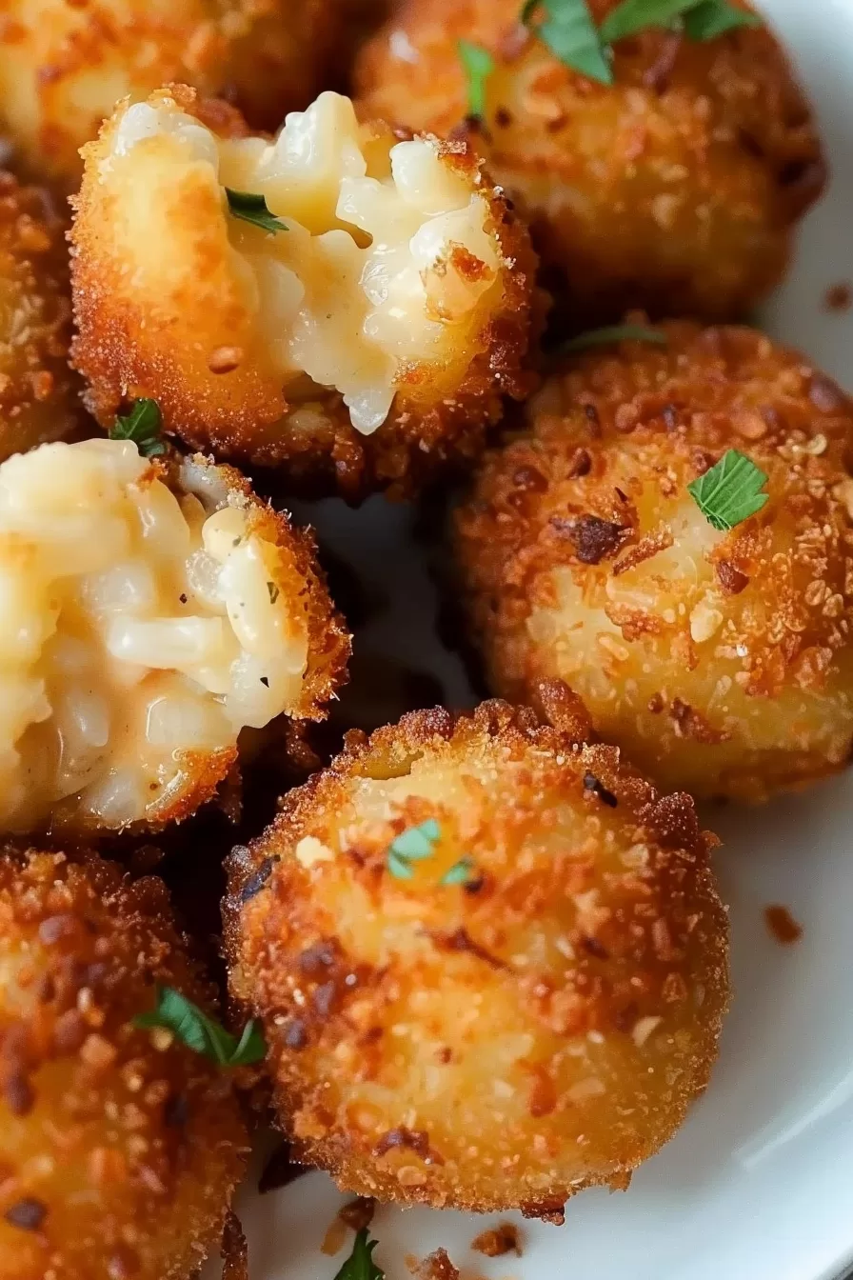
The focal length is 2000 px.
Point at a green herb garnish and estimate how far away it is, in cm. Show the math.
Location: (204, 1030)
Opposite edges: (152, 1009), (263, 1057)
Apparent size = √((263 − 152)² + (1057 − 1009)²) = 121 px
Real size ≈ 1.0 cm
Depth = focal length × real size / apparent size = 2000 × 1.0 / 121 = 16.5 cm
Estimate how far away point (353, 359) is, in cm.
18.2
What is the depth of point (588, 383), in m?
0.204
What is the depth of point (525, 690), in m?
0.196
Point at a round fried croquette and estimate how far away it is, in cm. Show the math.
Location: (483, 959)
Opposite edges: (436, 710), (528, 1212)
Apparent size = √((528 − 436)² + (1212 − 710)²) = 510 px
Real size ≈ 4.3 cm
Depth = focal length × real size / apparent size = 2000 × 4.3 / 510 = 16.9 cm
